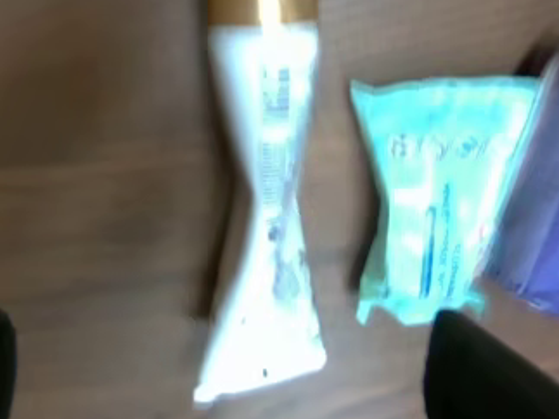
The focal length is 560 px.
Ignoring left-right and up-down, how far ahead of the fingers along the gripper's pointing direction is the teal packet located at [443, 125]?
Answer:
0.17 metres
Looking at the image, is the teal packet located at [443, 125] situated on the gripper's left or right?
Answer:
right
